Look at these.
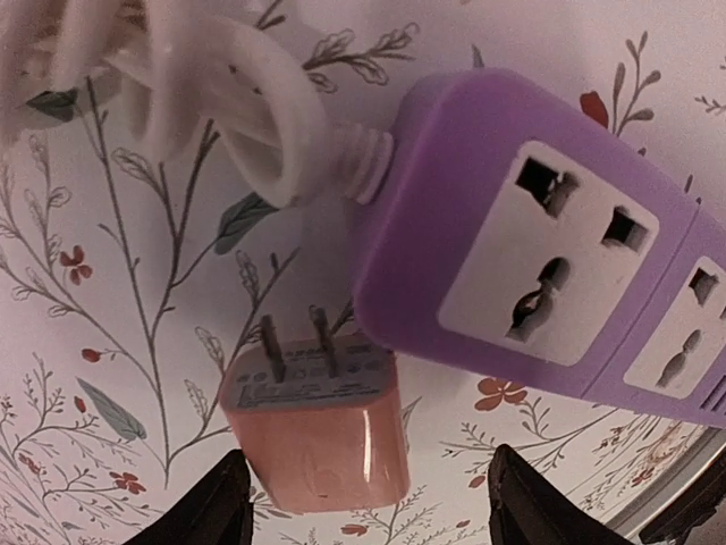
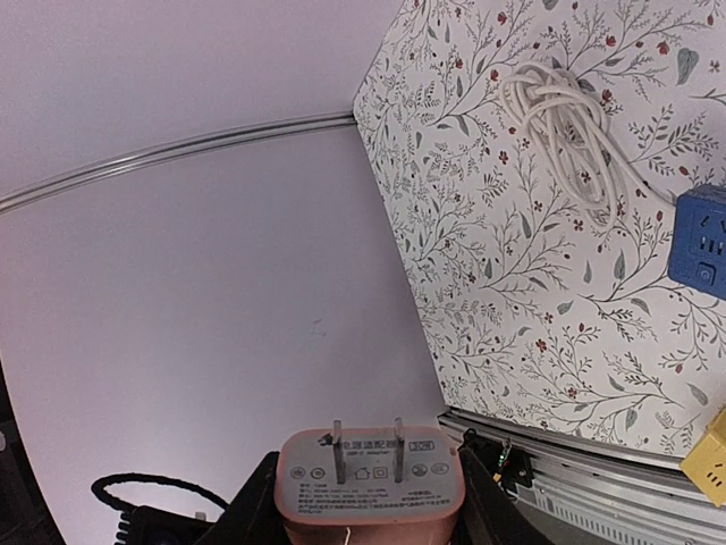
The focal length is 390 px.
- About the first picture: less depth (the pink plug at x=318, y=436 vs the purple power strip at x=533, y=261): The purple power strip
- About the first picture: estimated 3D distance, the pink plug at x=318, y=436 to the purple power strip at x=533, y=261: 5.9 centimetres
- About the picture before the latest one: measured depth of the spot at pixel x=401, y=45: 7.1 centimetres
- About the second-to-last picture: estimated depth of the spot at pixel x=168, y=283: 9.3 centimetres
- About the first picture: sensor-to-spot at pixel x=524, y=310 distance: 6.7 centimetres
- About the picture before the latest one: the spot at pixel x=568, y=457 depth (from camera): 12.9 centimetres
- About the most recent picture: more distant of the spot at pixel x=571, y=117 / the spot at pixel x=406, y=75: The spot at pixel x=406, y=75
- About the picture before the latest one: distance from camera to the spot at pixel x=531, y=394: 11.2 centimetres
